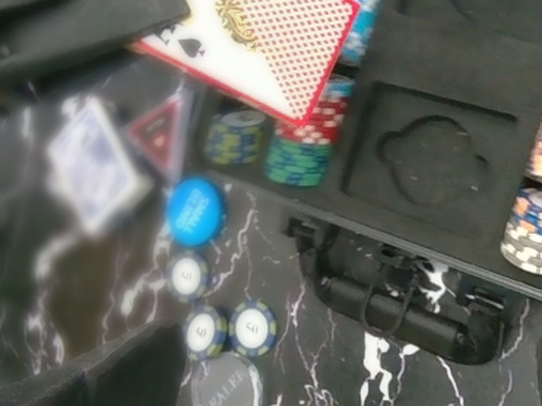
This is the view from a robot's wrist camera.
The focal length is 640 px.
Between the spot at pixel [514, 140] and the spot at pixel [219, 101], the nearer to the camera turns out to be the spot at pixel [514, 140].
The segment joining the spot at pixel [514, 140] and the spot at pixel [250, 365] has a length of 0.246 m.
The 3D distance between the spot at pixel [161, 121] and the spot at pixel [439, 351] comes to 0.285 m.
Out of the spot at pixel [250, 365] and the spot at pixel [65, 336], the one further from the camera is the spot at pixel [65, 336].
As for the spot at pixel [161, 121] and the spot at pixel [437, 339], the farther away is the spot at pixel [161, 121].
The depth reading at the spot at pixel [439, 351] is 0.359 m.
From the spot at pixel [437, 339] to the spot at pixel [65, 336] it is 0.343 m.
